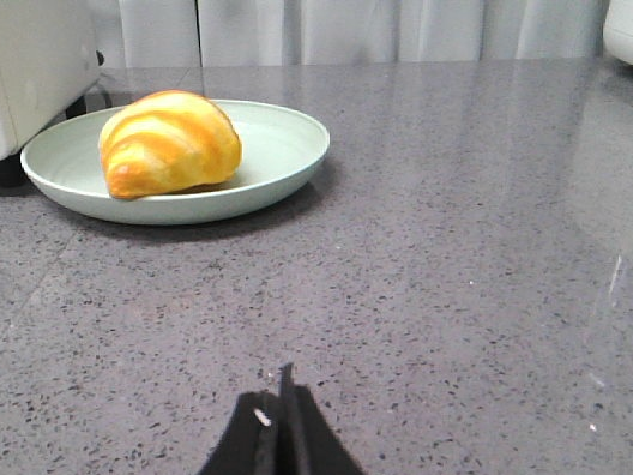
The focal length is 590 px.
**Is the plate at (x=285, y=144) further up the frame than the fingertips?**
yes

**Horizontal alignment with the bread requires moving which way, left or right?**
left

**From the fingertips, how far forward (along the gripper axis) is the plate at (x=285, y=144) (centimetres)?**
32.8 centimeters

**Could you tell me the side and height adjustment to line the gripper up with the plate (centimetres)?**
0.9 centimeters right, then 1.0 centimeters up

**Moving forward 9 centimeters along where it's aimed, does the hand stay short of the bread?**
yes

